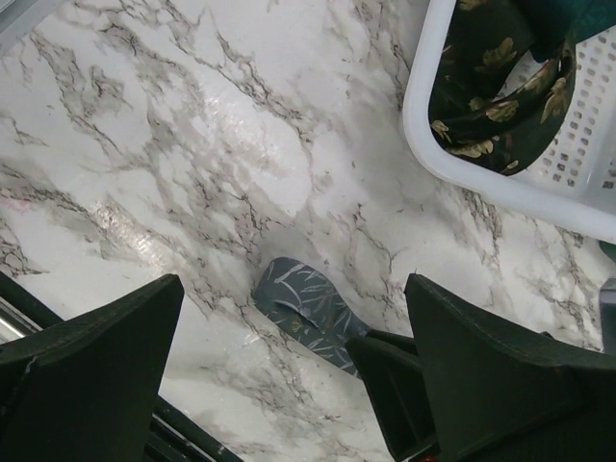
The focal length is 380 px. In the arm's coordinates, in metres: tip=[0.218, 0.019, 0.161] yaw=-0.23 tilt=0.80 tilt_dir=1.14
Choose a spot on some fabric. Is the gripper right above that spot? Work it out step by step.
Fabric: at (292, 294)
Where the gripper would land: (262, 240)
Error right in the image ≈ 0.017 m
Error up in the image ≈ -0.032 m
Image right, in the arm's axes = (cos(yaw), sin(yaw)) = (cos(-0.23), sin(-0.23)) = (0.974, -0.228)
Image up, in the arm's axes = (-sin(yaw), cos(yaw)) = (0.228, 0.974)
Move = error right · image right + error up · image up = 0.017 · (0.974, -0.228) + (-0.032) · (0.228, 0.974) = (0.009, -0.035) m
Target = tip + move = (0.218, 0.019) + (0.009, -0.035) = (0.227, -0.016) m
Length of the move = √(0.009² + (-0.035)²) = 0.036 m
Lined up (within 0.02 m)? 0.036 ≥ 0.02, so no
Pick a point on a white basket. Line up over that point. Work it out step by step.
White basket: at (576, 185)
Where the gripper would land: (262, 240)
Error right in the image ≈ 0.283 m
Error up in the image ≈ 0.046 m
Image right, in the arm's axes = (cos(yaw), sin(yaw)) = (cos(-0.23), sin(-0.23)) = (0.974, -0.228)
Image up, in the arm's axes = (-sin(yaw), cos(yaw)) = (0.228, 0.974)
Move = error right · image right + error up · image up = 0.283 · (0.974, -0.228) + 0.046 · (0.228, 0.974) = (0.286, -0.020) m
Target = tip + move = (0.218, 0.019) + (0.286, -0.020) = (0.504, -0.001) m
Length of the move = √(0.286² + (-0.020)²) = 0.287 m
Already lined up (within 0.02 m)? 0.287 ≥ 0.02, so no
